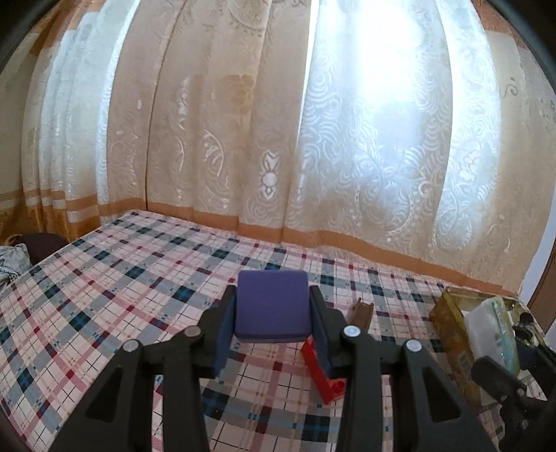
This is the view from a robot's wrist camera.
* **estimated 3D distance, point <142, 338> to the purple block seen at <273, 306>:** 15.0 centimetres
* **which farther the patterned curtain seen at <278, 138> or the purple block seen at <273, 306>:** the patterned curtain
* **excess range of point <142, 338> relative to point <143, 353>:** 9.6 centimetres
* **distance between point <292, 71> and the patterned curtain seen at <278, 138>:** 11.5 centimetres
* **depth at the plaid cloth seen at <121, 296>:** 19.8 centimetres
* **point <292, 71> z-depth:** 24.7 centimetres
